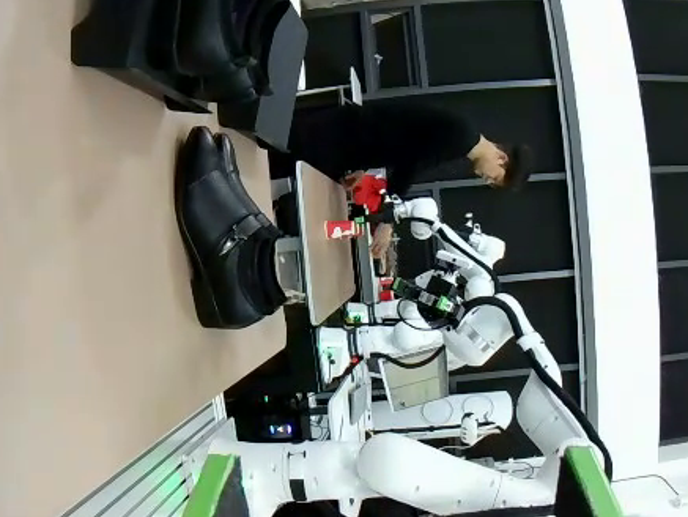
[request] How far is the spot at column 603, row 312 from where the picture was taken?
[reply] 427 cm.
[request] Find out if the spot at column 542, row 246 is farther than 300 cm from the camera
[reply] Yes.
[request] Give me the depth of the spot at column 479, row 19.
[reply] 466 cm.
